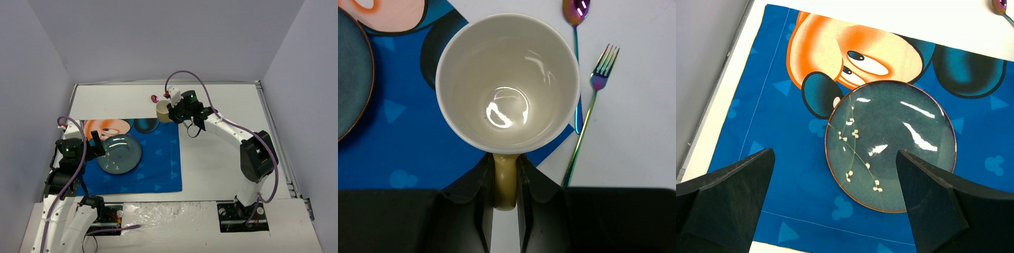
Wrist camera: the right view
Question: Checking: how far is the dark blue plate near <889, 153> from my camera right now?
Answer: Around 34.5 centimeters.

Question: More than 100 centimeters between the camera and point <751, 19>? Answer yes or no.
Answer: No.

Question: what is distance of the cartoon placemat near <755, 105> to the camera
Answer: Around 35.5 centimeters.

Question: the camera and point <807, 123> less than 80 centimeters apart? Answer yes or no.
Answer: Yes.

